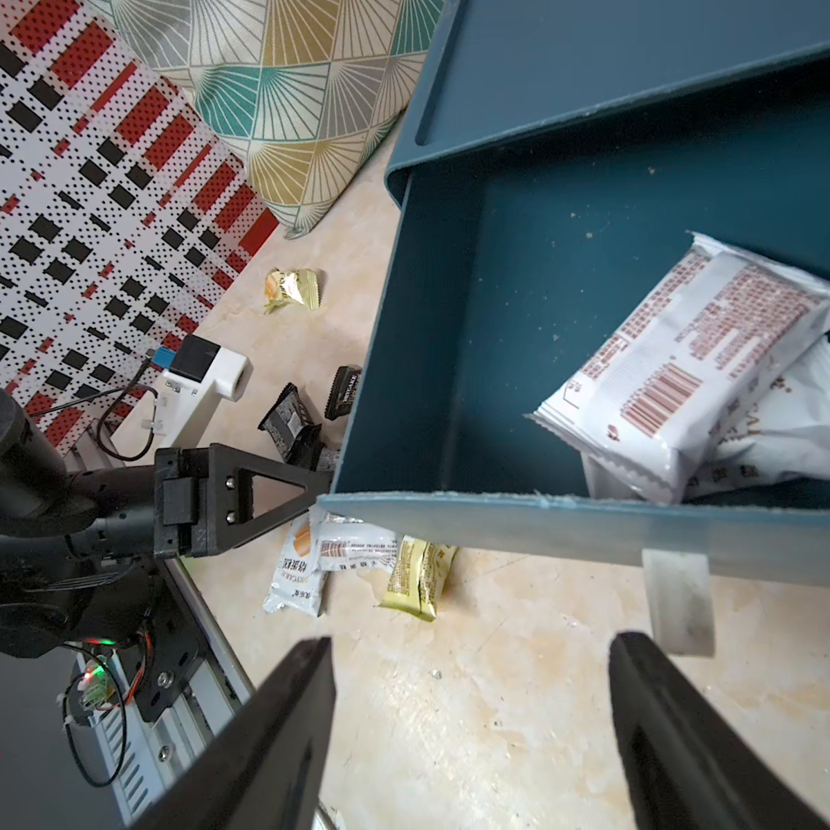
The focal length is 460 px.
Counting objects from the left edge of the photo, would the yellow packet at (421,568) be counted before the white cookie packet at (817,430)?

yes

Suppose the frame gets spun around a half turn. Would the white cookie packet at (817,430) then be to the left or right of the yellow packet at (421,568)?

left

